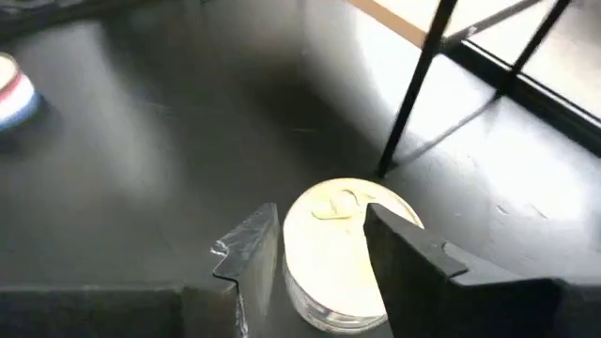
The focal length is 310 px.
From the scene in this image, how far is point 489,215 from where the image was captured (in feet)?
0.903

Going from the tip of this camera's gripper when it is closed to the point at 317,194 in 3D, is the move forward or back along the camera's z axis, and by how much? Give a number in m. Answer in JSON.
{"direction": "forward", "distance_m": 0.092}

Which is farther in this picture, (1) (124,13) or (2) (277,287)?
(1) (124,13)

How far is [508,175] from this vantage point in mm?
301

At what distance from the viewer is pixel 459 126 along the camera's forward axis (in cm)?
33.8

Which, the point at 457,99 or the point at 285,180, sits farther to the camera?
the point at 457,99

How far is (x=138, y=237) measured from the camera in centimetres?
25.7

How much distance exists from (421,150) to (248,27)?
0.988 feet

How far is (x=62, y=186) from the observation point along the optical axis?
0.934 feet

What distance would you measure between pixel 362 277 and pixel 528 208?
0.685 ft

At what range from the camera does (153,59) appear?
1.300 feet

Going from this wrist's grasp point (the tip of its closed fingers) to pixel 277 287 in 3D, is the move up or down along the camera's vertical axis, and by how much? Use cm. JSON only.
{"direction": "down", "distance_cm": 7.5}

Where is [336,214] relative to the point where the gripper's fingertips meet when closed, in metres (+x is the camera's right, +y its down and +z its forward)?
(0.013, 0.012, 0.085)

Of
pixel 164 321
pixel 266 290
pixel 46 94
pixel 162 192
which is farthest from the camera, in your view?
pixel 46 94

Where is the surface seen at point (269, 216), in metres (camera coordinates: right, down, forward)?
(-0.009, 0.015, 0.092)

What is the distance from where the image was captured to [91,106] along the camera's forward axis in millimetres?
346

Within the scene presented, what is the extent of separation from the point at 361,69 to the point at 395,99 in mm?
64

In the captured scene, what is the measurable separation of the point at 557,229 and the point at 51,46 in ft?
2.048

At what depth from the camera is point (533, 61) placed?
396 millimetres

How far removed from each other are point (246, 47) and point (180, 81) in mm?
102

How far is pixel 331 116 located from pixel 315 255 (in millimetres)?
200

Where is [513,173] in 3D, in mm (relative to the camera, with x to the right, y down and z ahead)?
(214, 6, 303)

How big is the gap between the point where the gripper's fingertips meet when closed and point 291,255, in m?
0.076

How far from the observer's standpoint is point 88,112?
340mm

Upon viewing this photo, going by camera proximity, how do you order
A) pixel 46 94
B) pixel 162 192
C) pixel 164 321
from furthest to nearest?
pixel 46 94
pixel 162 192
pixel 164 321

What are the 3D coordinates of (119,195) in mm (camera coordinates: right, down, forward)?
(-166, 26, 280)

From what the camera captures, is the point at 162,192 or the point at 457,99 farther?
the point at 457,99
